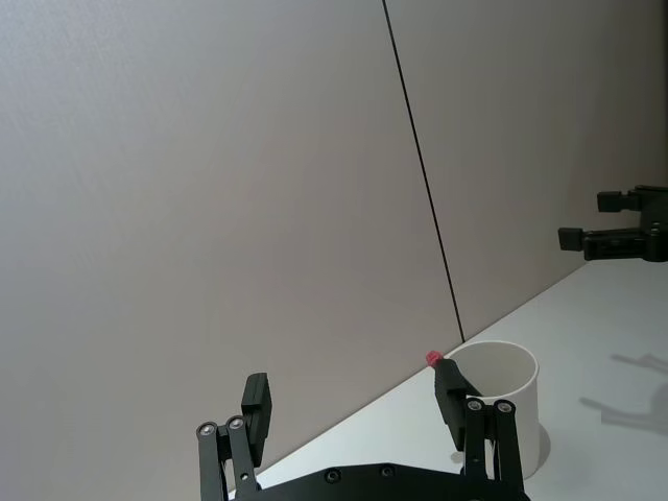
pixel x=533, y=174 distance from lens = 635 mm
pixel x=319, y=448 distance from lens = 502 mm
pixel x=347, y=104 distance from lens = 478 mm
pixel x=526, y=280 distance from lens = 663 mm
